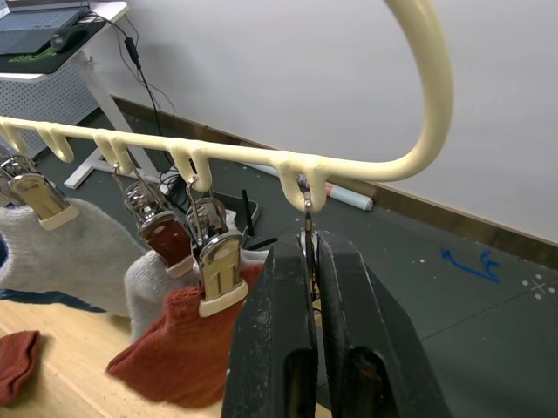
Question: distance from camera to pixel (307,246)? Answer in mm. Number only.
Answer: 90

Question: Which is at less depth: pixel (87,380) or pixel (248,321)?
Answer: pixel (248,321)

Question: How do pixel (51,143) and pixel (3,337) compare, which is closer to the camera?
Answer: pixel (51,143)

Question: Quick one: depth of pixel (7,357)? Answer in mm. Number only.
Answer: 341

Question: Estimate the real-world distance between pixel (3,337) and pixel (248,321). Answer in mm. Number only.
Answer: 422

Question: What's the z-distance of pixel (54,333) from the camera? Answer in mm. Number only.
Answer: 361

